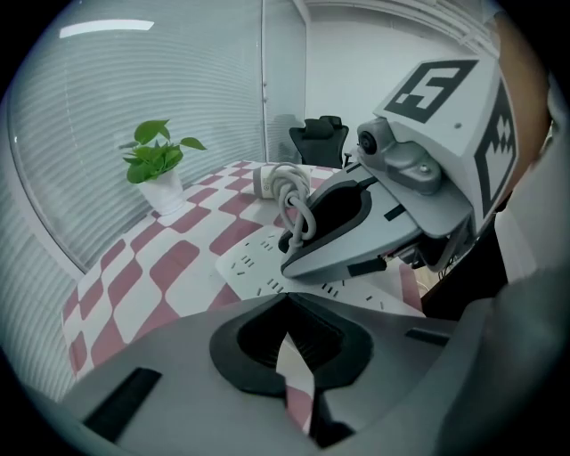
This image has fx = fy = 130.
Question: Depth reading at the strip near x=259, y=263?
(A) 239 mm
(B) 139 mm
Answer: B

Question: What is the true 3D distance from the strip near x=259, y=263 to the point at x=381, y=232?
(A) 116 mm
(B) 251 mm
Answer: A

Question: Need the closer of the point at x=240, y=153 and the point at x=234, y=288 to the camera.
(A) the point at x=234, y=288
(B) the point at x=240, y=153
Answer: A

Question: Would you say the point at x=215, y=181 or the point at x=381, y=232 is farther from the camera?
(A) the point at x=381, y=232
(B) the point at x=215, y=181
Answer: B

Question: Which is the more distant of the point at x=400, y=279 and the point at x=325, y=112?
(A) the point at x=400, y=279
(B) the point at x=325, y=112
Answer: B

